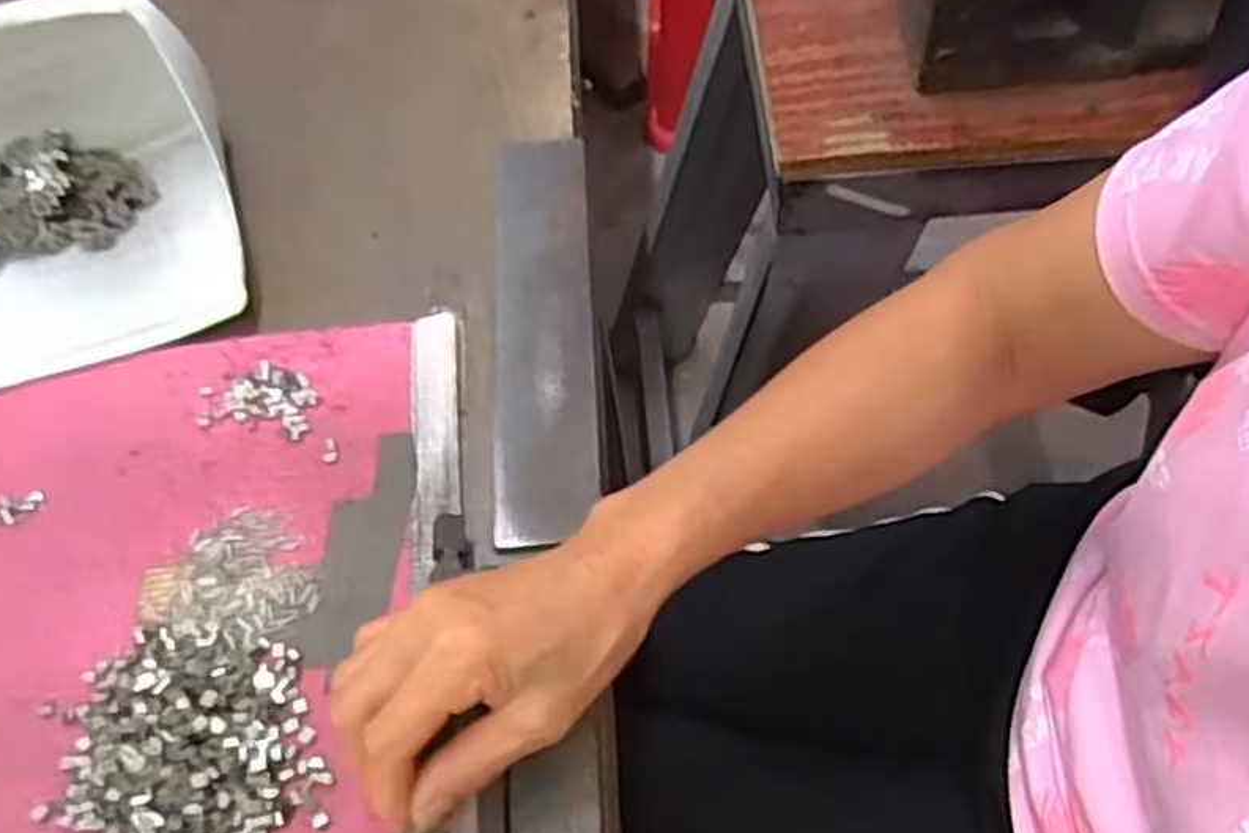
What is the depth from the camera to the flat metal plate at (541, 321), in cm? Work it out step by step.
Edge pixels: (548, 140), (545, 549)
Real span parallel to the image plane ≈ 20.5 cm
Span in pixels = √((548 - 545)² + (549 - 140)²) = 409 px
Focal length ≈ 990 px
Distance = focal length × real span / span in pixels = 990 × 20.5 / 409 = 49.6 cm
